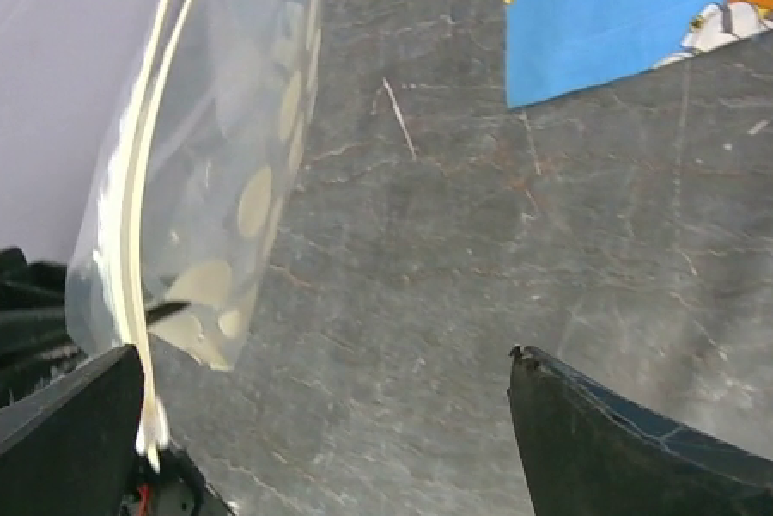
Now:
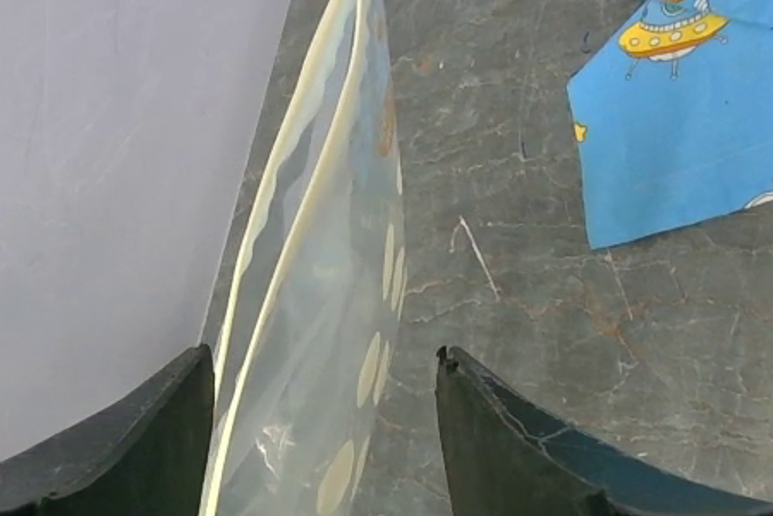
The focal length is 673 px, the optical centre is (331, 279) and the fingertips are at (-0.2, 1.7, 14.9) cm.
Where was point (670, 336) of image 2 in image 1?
[572, 188]
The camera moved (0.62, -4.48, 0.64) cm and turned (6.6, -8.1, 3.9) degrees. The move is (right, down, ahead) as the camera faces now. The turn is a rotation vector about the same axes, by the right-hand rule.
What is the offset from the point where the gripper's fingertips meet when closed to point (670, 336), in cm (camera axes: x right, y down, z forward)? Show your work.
Same point in image 1: (572, 188)
Lens distortion: small
Corrected for the turn = (572, 188) rotated by (-6.6, 8.1, -3.9) degrees = (678, 243)
Disparity in y = 243 - 336 = -93 px
Pixels from centre = 243 - 279 = -36 px
Depth = (focal length · move down - pixels from centre · move ahead) / disparity = (673 · (-4.48) - (-36) · 0.64) / (-93) = (-3015.04 - (-23.04)) / (-93) = -2992 / (-93) = 32.2 cm
Right of the camera = (x - centre x) · depth / focal length = (670 - 331) · 32.2 / 673 = 16.2 cm
Down from the camera = (y - centre y) · depth / focal length = (336 - 279) · 32.2 / 673 = 2.7 cm
Offset = (right, down, depth) - fingertips = (16.2, 2.7, 32.2) - (-0.2, 1.7, 14.9) = (16.4, 1.0, 17.3) cm
Between the fingers? no
